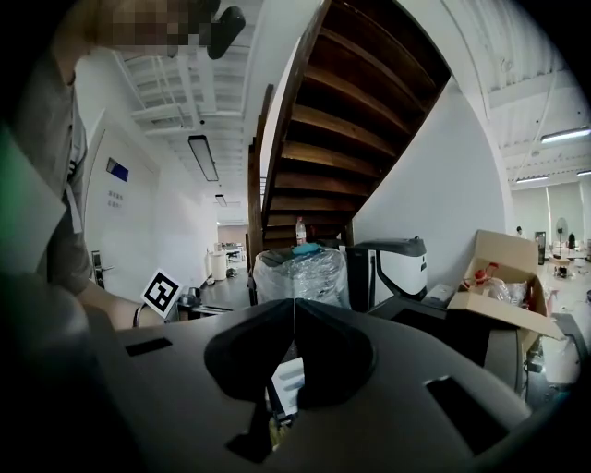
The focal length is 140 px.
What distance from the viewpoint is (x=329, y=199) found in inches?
63.44

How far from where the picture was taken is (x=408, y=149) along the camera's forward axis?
103.6 centimetres

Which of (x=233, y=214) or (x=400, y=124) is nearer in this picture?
(x=400, y=124)

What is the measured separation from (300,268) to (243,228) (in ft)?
16.881

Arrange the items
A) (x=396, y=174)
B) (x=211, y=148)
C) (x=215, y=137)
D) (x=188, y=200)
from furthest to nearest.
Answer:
(x=188, y=200) → (x=211, y=148) → (x=215, y=137) → (x=396, y=174)

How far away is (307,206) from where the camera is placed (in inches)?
59.43

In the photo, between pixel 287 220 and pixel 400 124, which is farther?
pixel 287 220

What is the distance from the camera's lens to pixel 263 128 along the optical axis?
1047mm

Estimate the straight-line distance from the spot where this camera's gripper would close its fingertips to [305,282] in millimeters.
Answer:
642

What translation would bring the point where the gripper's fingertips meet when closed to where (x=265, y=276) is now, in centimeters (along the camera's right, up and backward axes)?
(-18.5, -21.7, -73.2)

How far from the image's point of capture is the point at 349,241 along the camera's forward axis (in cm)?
195.7

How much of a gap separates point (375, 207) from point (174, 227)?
9.541 feet

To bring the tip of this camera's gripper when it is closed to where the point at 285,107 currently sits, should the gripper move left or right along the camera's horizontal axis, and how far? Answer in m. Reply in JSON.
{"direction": "left", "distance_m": 0.055}

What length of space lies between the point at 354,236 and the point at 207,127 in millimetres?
2421

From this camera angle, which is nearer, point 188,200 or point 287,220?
point 287,220

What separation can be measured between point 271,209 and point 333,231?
1.105m

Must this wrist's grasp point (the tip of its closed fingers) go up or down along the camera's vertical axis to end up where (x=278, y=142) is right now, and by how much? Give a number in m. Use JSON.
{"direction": "up", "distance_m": 0.661}

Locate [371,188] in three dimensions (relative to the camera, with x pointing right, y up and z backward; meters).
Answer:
(0.904, 0.535, -1.510)

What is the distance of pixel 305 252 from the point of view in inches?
32.08

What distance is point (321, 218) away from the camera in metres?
1.818

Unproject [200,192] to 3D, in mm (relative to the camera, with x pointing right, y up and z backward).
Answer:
(-2420, 1040, -3065)

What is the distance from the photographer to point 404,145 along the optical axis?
1027 mm

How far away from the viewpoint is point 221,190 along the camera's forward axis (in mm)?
3506

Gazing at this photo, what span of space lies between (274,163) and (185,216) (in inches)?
90.66

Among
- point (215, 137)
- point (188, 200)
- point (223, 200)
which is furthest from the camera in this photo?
point (223, 200)

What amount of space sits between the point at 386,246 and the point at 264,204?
115.2cm

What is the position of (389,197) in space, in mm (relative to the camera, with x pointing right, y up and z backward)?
(1032, 403, -1354)
